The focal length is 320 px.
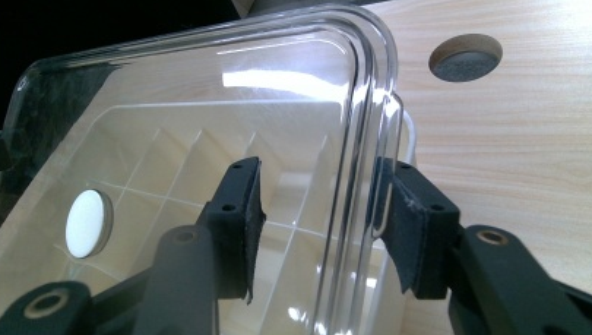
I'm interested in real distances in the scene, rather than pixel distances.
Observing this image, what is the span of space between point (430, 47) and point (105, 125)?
29.8cm

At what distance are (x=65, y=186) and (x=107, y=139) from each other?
5.5 centimetres

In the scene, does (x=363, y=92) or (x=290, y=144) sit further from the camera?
(x=290, y=144)

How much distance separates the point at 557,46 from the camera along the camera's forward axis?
0.214 meters

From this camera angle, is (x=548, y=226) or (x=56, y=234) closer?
(x=548, y=226)

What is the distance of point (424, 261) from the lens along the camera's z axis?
0.075 m

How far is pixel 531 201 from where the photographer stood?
7.02 inches

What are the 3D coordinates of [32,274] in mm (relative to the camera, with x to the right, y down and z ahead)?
(-217, 88, 257)

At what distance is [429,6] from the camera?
283mm

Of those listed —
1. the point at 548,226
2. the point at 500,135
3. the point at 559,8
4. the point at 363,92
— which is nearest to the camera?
the point at 363,92

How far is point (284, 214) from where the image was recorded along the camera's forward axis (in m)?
0.241

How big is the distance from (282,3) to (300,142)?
5.143 feet

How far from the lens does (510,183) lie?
0.187m

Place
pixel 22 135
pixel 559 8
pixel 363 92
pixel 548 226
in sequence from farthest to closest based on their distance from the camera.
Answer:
1. pixel 22 135
2. pixel 559 8
3. pixel 548 226
4. pixel 363 92

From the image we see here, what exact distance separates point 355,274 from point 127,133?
0.899ft

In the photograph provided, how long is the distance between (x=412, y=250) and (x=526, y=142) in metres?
0.165

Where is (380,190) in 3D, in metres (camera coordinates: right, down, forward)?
(0.025, 0.007, 0.095)

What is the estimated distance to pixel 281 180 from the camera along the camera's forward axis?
253 millimetres

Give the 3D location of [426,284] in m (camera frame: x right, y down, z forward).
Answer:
(0.031, 0.028, 0.077)

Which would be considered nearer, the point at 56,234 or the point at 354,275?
the point at 354,275

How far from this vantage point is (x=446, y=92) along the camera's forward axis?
0.766 feet

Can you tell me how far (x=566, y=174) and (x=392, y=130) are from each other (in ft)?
0.470

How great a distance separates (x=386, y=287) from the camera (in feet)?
0.408
